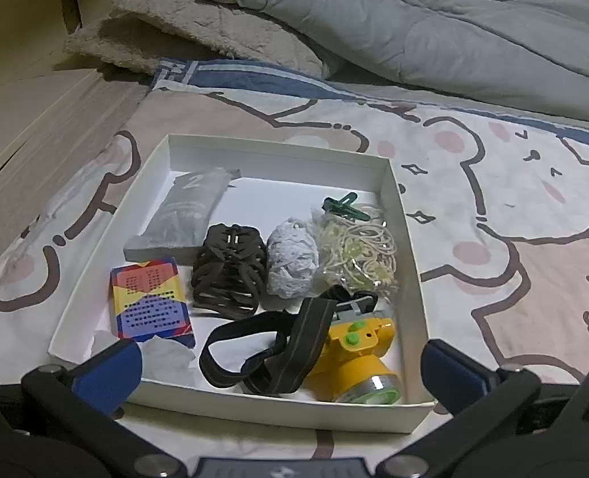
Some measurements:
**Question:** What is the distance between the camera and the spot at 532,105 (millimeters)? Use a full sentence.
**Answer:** Measured from the camera, the spot at 532,105 is 754 mm away.

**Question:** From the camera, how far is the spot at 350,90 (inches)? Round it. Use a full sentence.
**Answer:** Seen from the camera, the spot at 350,90 lies at a depth of 31 in.

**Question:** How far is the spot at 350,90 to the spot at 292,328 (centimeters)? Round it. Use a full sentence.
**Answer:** A string stretched from the spot at 350,90 to the spot at 292,328 would measure 62 cm.

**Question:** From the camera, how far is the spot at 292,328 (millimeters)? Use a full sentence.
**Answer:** The spot at 292,328 appears at a camera distance of 284 mm.

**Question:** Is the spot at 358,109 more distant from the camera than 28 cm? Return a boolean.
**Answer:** True

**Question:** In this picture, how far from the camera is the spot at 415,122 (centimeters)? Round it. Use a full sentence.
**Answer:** The spot at 415,122 is at a depth of 62 cm.

